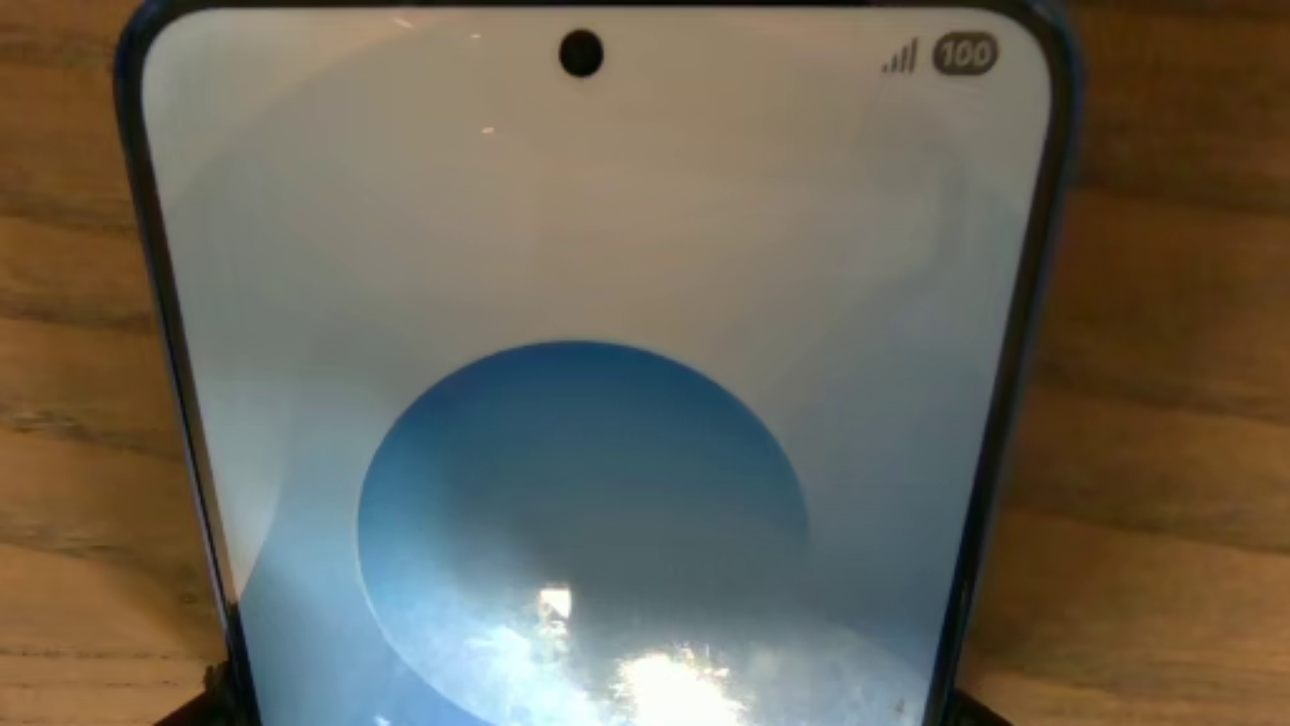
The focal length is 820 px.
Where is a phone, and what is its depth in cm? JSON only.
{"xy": [597, 259], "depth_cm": 6.7}
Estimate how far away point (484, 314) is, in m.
0.07
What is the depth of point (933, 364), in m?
0.07
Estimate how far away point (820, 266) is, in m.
0.07
